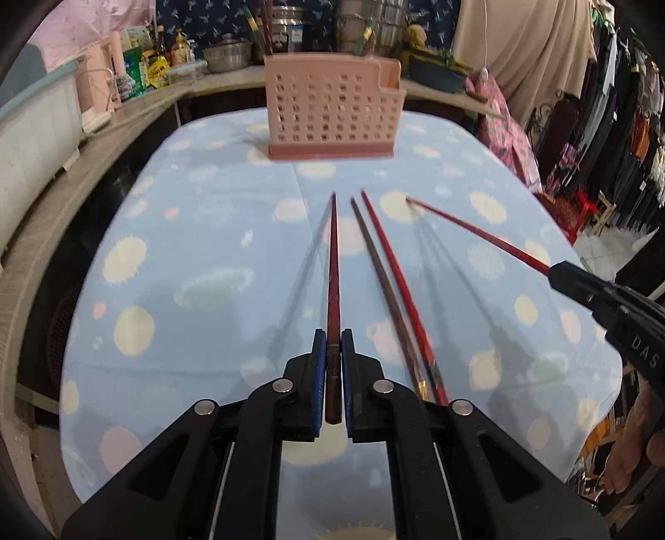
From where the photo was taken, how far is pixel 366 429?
6.1 centimetres

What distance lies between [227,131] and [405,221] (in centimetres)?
35.4

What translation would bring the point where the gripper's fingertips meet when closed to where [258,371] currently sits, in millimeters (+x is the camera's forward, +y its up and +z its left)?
(34, -37, 52)

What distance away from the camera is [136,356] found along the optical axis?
154 mm

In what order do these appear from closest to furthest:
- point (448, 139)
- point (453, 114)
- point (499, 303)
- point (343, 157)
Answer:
point (499, 303) < point (343, 157) < point (448, 139) < point (453, 114)

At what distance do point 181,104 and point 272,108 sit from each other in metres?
0.587

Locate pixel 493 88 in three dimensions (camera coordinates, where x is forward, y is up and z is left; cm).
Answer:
(78.0, 83.6, -73.9)

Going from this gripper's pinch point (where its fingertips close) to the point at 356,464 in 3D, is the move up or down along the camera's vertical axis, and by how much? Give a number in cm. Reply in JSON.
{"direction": "down", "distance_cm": 9.2}

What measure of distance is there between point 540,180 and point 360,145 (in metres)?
1.130

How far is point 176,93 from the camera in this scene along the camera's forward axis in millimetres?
412

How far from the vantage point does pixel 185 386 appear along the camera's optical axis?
149 mm

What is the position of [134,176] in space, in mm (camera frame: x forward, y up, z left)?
(466, 234, 498)

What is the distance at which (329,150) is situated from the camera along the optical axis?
0.325 metres

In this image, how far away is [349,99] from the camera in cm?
26.8

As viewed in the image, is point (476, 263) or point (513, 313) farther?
point (476, 263)

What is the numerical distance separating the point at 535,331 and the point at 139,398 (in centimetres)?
36.0

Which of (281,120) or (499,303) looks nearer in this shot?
(499,303)

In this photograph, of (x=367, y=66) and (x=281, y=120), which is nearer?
(x=367, y=66)

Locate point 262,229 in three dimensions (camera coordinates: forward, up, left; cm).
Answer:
(24.3, 3.9, 7.0)

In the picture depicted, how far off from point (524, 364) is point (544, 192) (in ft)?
4.249

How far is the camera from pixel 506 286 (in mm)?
224

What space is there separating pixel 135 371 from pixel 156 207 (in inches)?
8.02

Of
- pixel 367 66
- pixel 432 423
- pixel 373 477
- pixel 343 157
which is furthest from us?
pixel 343 157

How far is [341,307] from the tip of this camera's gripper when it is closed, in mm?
70

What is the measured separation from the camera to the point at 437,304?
0.679ft

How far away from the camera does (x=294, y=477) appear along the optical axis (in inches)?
4.79

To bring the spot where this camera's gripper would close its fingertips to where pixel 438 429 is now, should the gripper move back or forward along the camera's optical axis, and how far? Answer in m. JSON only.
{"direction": "back", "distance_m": 0.071}
